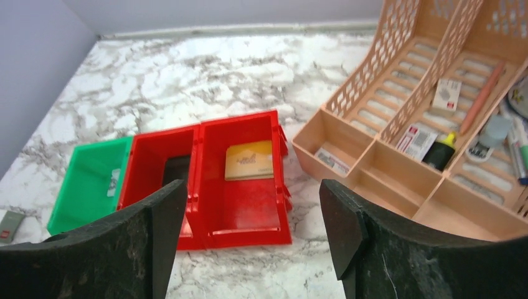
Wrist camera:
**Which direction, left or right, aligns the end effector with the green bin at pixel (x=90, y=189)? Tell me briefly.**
Left, that's it.

